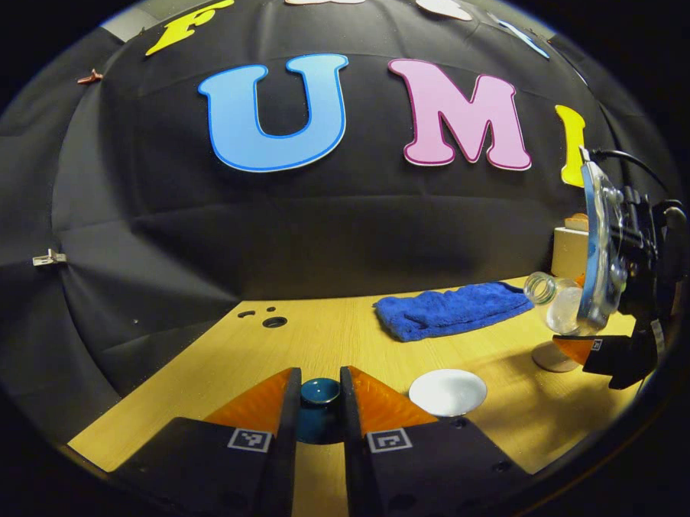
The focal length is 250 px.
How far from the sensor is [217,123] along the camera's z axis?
383 millimetres

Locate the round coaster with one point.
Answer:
(552, 357)

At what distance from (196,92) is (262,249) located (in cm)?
46.3

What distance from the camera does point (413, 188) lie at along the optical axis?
0.48 m

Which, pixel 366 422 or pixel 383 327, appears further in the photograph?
pixel 383 327

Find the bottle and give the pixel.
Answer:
(552,302)

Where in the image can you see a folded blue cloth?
(452,310)

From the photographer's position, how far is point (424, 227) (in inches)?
20.71

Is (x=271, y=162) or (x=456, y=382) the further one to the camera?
(x=271, y=162)

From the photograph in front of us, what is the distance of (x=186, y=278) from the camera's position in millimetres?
539

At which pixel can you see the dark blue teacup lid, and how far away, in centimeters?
(319, 405), 10.4 centimeters

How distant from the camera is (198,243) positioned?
510 mm

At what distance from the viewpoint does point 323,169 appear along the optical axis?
0.46 meters

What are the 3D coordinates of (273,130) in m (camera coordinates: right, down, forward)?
(-0.136, -0.293, 0.415)

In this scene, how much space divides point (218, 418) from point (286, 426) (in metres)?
0.03

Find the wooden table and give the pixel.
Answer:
(315, 337)

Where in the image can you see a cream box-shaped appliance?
(568, 249)

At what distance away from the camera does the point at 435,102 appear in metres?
0.40

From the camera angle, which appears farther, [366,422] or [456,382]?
[456,382]

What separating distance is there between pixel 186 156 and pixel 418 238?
1.849 ft

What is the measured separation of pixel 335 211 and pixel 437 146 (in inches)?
10.90

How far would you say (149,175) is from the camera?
1.337ft

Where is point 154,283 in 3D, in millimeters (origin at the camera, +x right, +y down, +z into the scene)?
(-490, 76, 492)
